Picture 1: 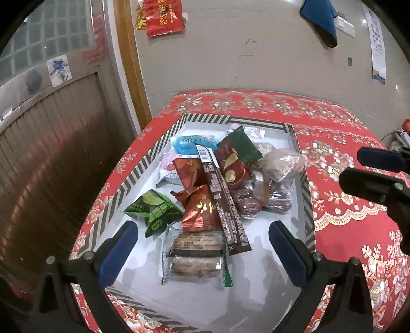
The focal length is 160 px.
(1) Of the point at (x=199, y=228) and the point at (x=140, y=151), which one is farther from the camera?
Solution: The point at (x=140, y=151)
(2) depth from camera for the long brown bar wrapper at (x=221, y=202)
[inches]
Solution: 5.9 inches
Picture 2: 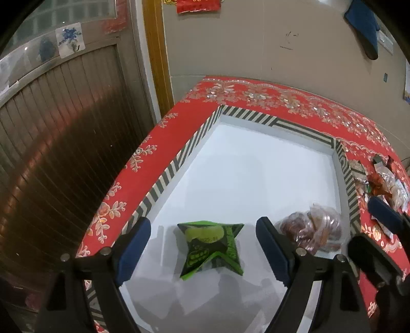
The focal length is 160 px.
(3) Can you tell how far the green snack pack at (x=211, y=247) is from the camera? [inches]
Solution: 4.3 inches
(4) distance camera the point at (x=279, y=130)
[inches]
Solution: 9.2 inches
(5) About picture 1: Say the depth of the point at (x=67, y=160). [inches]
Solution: 12.2 inches
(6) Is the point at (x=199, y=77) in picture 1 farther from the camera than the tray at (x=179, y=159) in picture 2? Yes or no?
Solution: Yes
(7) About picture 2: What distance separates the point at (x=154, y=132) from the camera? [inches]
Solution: 10.5 inches
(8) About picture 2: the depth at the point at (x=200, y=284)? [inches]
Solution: 4.5 inches
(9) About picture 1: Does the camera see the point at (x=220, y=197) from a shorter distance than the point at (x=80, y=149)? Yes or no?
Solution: Yes
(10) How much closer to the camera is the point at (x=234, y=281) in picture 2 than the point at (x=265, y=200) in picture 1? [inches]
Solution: 1.7 inches
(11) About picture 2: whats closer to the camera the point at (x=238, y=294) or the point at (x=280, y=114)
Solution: The point at (x=238, y=294)
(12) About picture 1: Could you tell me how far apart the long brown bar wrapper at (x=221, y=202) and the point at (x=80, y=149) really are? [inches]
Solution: 17.4 inches
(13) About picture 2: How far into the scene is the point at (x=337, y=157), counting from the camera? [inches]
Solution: 7.4 inches
